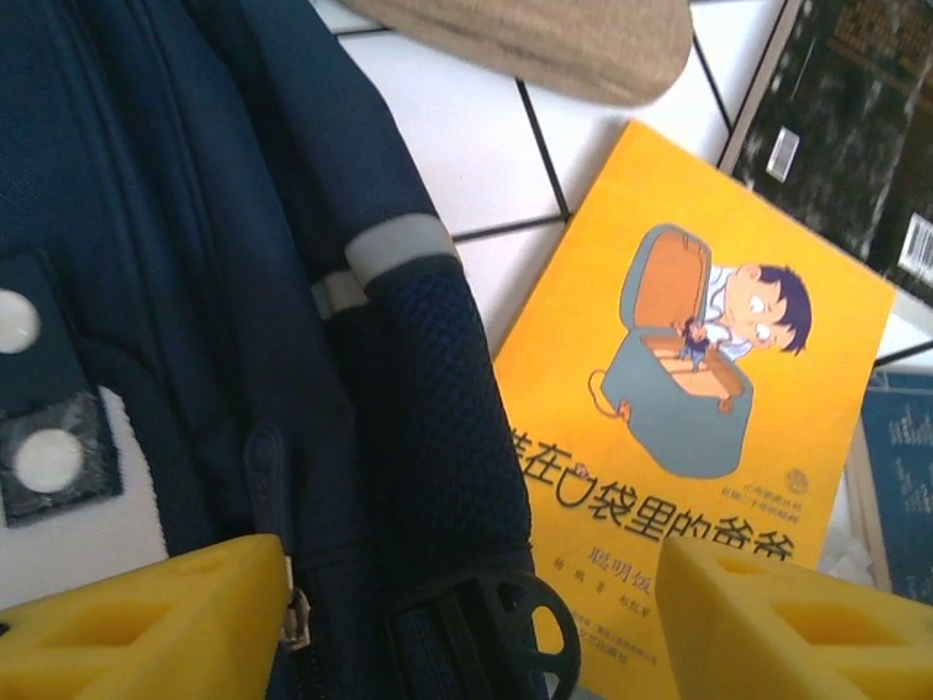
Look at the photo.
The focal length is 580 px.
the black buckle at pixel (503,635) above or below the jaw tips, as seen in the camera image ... Below.
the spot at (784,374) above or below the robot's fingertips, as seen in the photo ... Above.
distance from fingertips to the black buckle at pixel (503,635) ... 2.1 cm.
